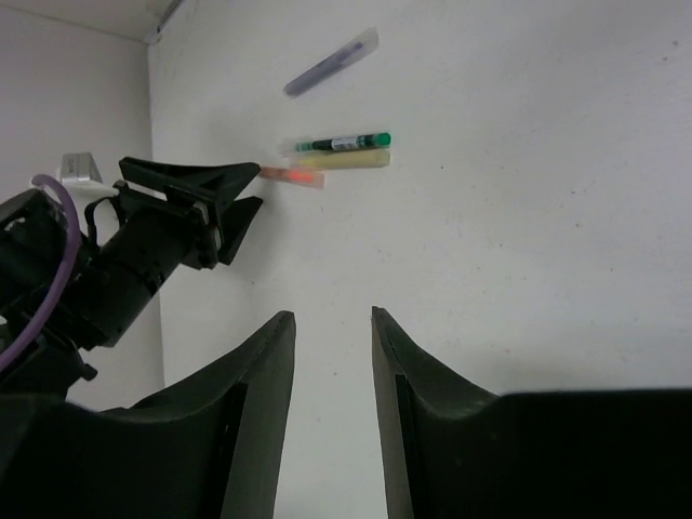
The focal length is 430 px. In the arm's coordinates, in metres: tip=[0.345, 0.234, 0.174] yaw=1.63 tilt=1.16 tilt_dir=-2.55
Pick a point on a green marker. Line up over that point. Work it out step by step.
Green marker: at (375, 140)
Where the gripper would land: (533, 300)
Error right in the image ~ -0.108 m
Error up in the image ~ 0.117 m
Image right, in the arm's axes = (cos(yaw), sin(yaw)) = (cos(1.63), sin(1.63)) = (-0.059, 0.998)
Image up, in the arm's axes = (-sin(yaw), cos(yaw)) = (-0.998, -0.059)
Move = error right * image right + error up * image up = -0.108 * (-0.059, 0.998) + 0.117 * (-0.998, -0.059) = (-0.110, -0.115) m
Target = tip + move = (0.345, 0.234) + (-0.110, -0.115) = (0.235, 0.119) m
Distance to move = sqrt((-0.110)**2 + (-0.115)**2) = 0.159 m
Lined up already (within 0.02 m)? 0.159 >= 0.02, so no
